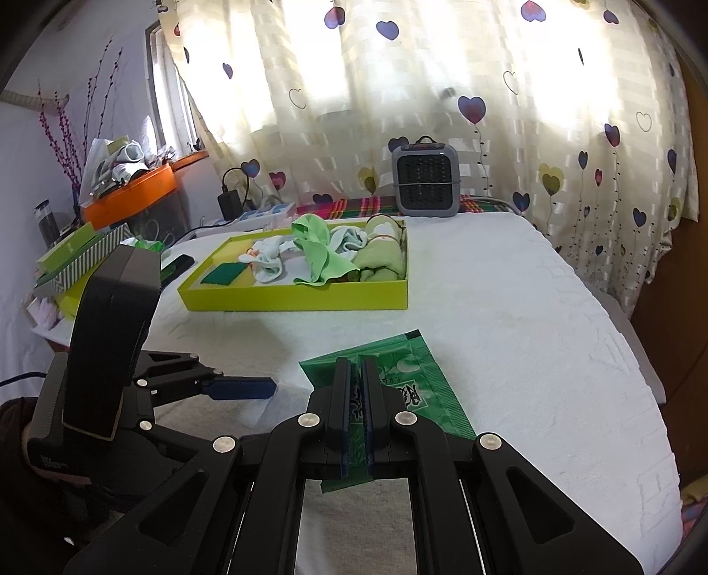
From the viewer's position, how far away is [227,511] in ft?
0.149

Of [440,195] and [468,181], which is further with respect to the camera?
[468,181]

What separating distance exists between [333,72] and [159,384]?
2.043 ft

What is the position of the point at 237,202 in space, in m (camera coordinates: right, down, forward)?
(-0.271, -0.223, 0.576)

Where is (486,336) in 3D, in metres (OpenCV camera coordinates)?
(0.116, 0.035, 0.213)

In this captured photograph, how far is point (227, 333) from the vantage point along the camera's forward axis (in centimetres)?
27.0

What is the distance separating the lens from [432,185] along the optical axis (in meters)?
0.420

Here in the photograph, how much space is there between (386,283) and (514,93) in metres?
0.474

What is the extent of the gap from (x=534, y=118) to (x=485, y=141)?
13.7cm

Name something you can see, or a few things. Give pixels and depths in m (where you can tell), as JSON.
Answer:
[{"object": "green foil packet", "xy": [398, 385]}, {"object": "lime-green tray", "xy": [292, 303], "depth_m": 0.270}, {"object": "small grey heater", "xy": [426, 177], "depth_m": 0.418}, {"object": "light green cloth", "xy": [321, 261], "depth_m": 0.252}, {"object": "olive rolled cloth", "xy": [381, 261], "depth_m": 0.255}]

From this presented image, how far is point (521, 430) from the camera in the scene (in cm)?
13.9

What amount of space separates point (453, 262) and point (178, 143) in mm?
856

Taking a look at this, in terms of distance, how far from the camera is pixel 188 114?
593 mm

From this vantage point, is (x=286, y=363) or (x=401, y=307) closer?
(x=286, y=363)

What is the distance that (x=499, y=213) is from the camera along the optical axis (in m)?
0.439

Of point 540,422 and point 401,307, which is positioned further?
point 401,307

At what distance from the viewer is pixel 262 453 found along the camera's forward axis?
66mm

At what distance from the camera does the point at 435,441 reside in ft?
0.216
